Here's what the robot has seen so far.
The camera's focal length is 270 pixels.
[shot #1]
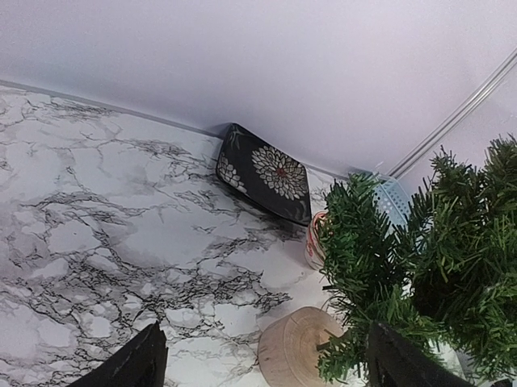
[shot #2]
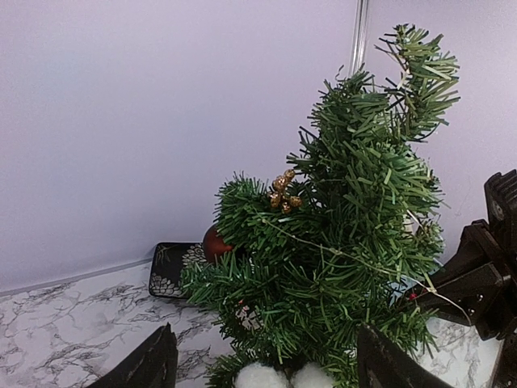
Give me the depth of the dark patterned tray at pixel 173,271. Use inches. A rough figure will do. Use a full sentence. The depth at the dark patterned tray at pixel 173,271 is 23 in.
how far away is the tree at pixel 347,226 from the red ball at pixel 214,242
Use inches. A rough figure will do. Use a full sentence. Going straight from the red ball at pixel 214,242 to the tree at pixel 347,226 covers 5 in.
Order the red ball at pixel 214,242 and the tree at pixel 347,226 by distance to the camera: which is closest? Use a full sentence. Of the two, the red ball at pixel 214,242 and the tree at pixel 347,226, the one nearest the camera is the tree.
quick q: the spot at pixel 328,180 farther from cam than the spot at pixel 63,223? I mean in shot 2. no
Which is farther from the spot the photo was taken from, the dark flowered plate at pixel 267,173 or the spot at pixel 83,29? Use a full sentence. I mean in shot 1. Between the dark flowered plate at pixel 267,173 and the spot at pixel 83,29, the object deeper in the scene is the dark flowered plate at pixel 267,173.
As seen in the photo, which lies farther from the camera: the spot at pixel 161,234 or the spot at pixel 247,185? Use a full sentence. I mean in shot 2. Of the pair the spot at pixel 161,234 and the spot at pixel 247,185, the one farther out is the spot at pixel 161,234.
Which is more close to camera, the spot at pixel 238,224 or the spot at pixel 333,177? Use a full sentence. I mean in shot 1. When the spot at pixel 238,224 and the spot at pixel 333,177 are compared by distance to the camera, the closer is the spot at pixel 238,224.
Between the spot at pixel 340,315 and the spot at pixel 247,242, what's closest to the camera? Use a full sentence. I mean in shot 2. Out of the spot at pixel 340,315 and the spot at pixel 247,242, closest to the camera is the spot at pixel 340,315.
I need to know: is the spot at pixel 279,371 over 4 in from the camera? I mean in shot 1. yes
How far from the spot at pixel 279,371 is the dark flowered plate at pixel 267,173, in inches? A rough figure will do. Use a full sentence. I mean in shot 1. The spot at pixel 279,371 lies at a distance from the dark flowered plate at pixel 267,173 of about 14 in.
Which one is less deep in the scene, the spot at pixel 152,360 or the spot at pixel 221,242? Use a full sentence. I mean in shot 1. Between the spot at pixel 152,360 and the spot at pixel 221,242, the one more in the foreground is the spot at pixel 152,360.
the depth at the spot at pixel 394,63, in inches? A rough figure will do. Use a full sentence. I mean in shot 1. The estimated depth of the spot at pixel 394,63 from the camera is 20 in.
